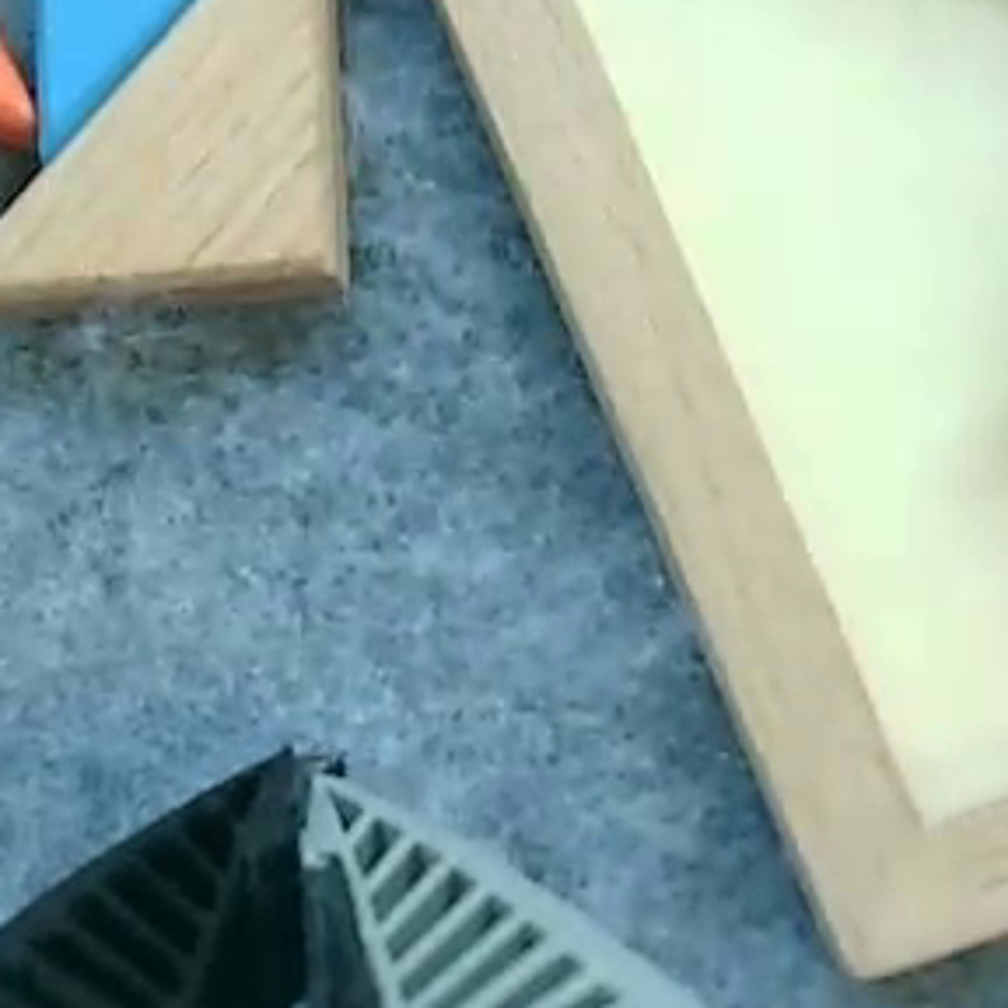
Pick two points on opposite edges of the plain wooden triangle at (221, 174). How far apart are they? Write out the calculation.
Actual size ≈ 2.5 cm
Edge pixels: (120, 84), (344, 285)
Apparent size = √((344 − 120)² + (285 − 84)²) = 301 px
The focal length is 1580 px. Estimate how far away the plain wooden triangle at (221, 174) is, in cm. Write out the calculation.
Distance from the camera = focal length × actual size / apparent size = 1580 × 2.5 / 301 = 13.1 cm
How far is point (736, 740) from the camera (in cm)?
12.9
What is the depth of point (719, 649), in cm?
12.2
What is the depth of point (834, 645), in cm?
12.1
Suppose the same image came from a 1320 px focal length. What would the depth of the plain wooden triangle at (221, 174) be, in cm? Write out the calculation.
Distance from the camera = focal length × actual size / apparent size = 1320 × 2.5 / 301 = 11.0 cm
